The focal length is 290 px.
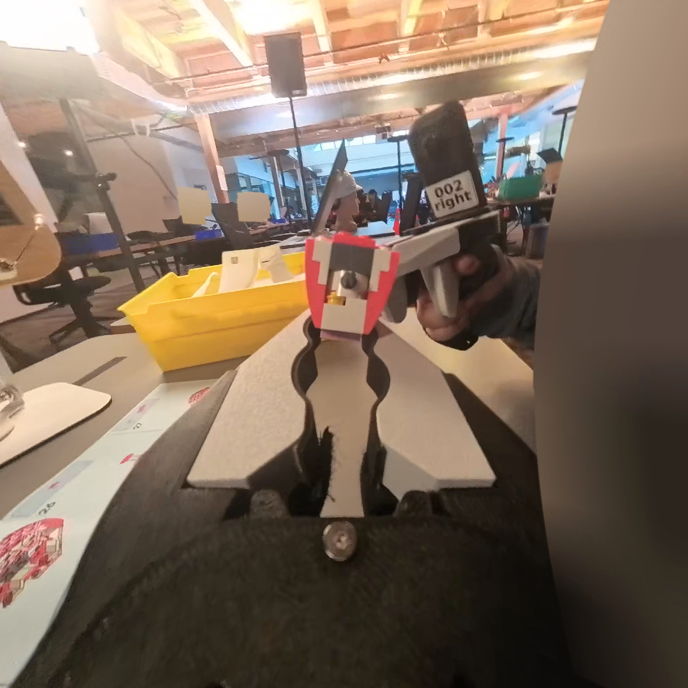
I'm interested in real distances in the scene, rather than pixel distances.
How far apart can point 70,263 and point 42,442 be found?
219.7cm

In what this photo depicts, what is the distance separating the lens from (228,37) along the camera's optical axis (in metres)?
3.756

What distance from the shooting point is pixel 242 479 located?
6.3cm

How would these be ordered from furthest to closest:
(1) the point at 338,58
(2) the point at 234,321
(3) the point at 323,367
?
(1) the point at 338,58
(2) the point at 234,321
(3) the point at 323,367

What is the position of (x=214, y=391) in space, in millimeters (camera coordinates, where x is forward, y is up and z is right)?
(87, -14, -39)

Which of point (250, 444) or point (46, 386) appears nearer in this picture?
point (250, 444)

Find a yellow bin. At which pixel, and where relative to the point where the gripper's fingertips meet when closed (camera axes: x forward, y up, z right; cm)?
[208,320], offset (23.2, 1.6, -18.0)

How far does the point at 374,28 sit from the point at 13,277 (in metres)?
6.466

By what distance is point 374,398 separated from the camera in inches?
11.71

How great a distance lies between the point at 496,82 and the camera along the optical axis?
462.7 centimetres

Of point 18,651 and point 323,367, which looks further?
point 323,367

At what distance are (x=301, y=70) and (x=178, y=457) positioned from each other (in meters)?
2.653

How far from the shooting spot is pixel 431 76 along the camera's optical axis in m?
4.620

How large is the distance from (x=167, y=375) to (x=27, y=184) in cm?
602.8

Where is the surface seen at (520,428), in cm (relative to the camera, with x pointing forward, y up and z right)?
(23.8, -6.9, 14.5)

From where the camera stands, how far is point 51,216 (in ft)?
14.139

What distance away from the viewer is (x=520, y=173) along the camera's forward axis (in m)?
4.670

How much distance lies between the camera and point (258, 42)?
4.613 metres
